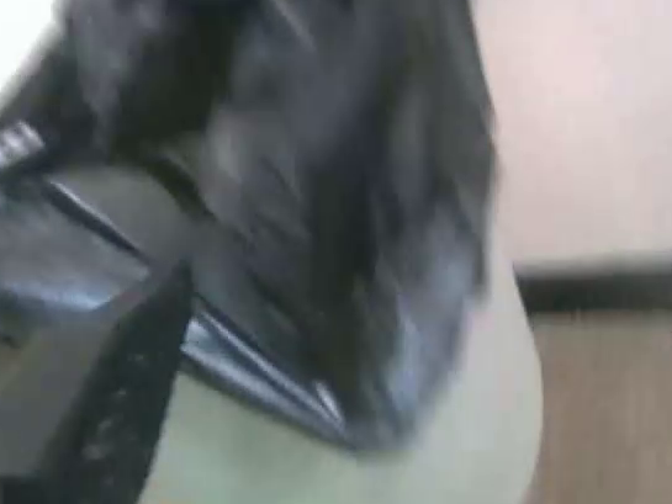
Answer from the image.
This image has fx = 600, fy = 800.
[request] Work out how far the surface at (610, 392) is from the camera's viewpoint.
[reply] 56 cm.
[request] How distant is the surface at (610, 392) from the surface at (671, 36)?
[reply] 25 cm.
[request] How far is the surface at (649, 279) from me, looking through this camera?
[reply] 56 cm.
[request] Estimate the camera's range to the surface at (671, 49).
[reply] 46 cm.
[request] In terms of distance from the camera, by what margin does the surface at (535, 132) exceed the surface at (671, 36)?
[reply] 10 cm.
